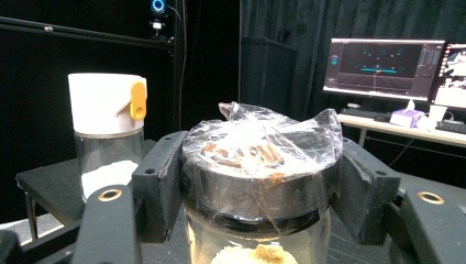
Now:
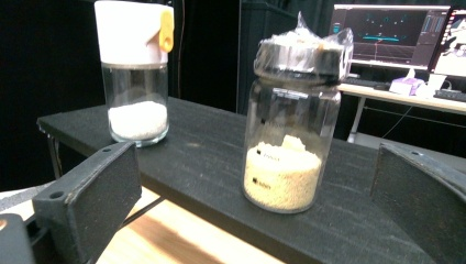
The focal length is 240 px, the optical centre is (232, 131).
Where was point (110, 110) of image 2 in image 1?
[82, 176]
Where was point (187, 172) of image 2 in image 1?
[154, 249]
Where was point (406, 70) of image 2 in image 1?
[405, 101]
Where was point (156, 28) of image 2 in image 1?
[126, 100]
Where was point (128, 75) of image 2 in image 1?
[100, 142]
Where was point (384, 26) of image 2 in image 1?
[381, 59]
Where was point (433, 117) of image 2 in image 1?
[438, 147]
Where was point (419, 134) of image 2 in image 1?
[424, 165]
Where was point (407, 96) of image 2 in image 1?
[408, 128]
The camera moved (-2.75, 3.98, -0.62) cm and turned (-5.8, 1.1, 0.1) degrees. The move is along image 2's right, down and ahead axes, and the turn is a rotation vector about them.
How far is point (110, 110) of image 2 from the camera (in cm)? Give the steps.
Same point in image 1: (82, 176)
Lens distortion: small
Corrected for the turn = (82, 176) rotated by (5.8, -1.1, -0.1) degrees = (78, 152)
Disparity in y = 152 - 110 = 42 px
Pixels from centre = 152 - 131 = 21 px
Depth = (focal length * move down - pixels from centre * move ahead) / disparity = (240 * 3.98 - 21 * (-0.62)) / 42 = (955.2 - (-13.02)) / 42 = 968.22 / 42 = 23.1 cm
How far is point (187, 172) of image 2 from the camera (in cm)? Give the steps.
Same point in image 1: (154, 249)
Lens distortion: small
Corrected for the turn = (154, 249) rotated by (5.8, -1.1, -0.1) degrees = (153, 221)
Disparity in y = 221 - 172 = 49 px
Pixels from centre = 221 - 131 = 90 px
Depth = (focal length * move down - pixels from centre * move ahead) / disparity = (240 * 3.98 - 90 * (-0.62)) / 49 = (955.2 - (-55.8)) / 49 = 1011 / 49 = 20.6 cm
